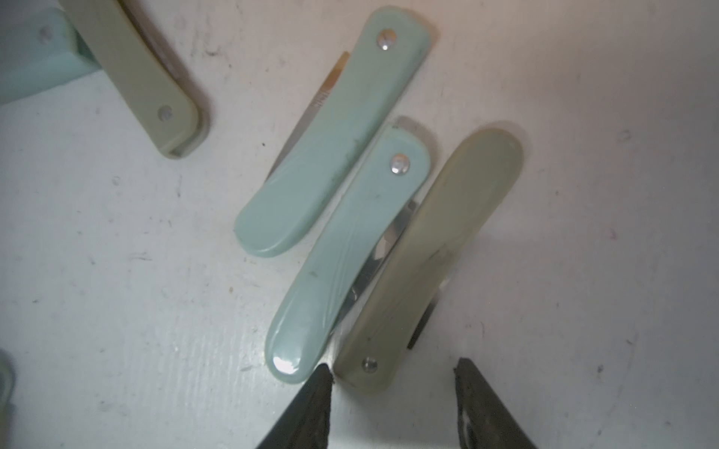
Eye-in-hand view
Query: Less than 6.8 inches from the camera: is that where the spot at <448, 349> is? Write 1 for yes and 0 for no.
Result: 1
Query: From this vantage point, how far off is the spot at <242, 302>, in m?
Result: 0.099 meters
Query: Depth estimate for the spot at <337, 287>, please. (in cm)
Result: 9.1 centimeters
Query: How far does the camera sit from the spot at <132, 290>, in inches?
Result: 4.1 inches
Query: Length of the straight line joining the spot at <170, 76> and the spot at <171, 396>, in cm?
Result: 12.0 centimeters
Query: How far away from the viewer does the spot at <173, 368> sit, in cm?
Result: 10.3 centimeters
